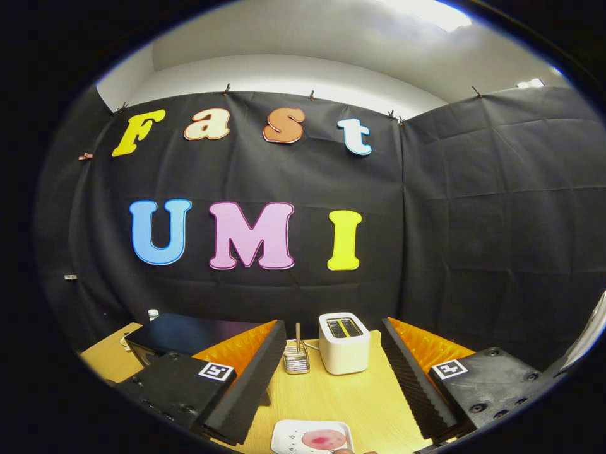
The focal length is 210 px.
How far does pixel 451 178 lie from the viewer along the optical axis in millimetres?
750

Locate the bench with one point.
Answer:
(331, 397)

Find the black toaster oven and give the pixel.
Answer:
(192, 334)

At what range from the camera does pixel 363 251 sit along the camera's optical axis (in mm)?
949

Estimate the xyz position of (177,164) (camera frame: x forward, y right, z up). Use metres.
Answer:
(0.820, -0.614, 0.340)

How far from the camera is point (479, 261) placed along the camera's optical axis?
0.59 meters

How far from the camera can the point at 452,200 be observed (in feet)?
2.45

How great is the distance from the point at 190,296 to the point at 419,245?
3.653 ft

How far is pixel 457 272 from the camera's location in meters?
0.68

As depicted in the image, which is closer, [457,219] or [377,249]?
[457,219]

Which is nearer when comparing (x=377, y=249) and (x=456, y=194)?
(x=456, y=194)

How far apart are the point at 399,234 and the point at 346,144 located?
62.6cm

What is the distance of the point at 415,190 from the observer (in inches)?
37.72

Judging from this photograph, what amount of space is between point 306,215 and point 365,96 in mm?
1120

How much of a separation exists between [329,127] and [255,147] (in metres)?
0.42

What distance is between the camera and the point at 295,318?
836 millimetres

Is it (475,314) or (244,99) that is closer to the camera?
(475,314)

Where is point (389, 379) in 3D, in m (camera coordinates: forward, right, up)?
(0.369, 0.208, -0.470)

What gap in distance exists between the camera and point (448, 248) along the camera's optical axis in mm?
748
